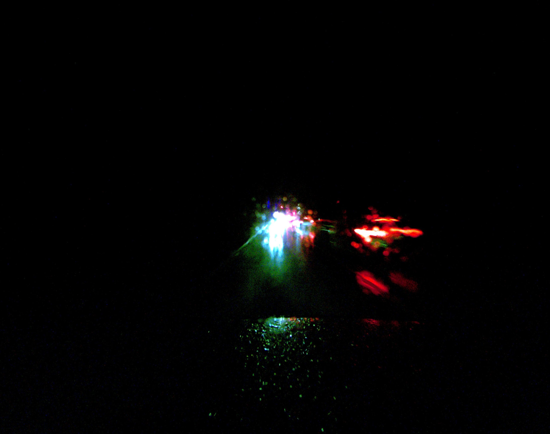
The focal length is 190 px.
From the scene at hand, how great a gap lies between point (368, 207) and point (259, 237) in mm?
46964

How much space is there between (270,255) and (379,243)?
13.3 ft

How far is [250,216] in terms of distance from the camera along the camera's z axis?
125 feet

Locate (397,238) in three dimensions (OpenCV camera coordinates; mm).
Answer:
(3548, 557, 5665)

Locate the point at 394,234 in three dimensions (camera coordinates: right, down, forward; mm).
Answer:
(3614, 457, 5889)

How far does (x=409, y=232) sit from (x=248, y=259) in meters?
5.52

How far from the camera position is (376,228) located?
19.8 ft

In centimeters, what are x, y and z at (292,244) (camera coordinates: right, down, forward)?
(90, 143, 1076)

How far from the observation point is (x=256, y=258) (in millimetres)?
7861

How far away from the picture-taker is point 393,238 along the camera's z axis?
5.76 meters

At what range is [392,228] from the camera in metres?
6.01

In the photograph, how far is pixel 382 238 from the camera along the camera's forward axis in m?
6.07

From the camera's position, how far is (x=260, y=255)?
8.40 m

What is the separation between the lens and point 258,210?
55.8 meters

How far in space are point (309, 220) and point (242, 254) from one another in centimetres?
1492

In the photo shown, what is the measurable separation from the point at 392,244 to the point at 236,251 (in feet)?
20.7

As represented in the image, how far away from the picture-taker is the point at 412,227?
18.9ft
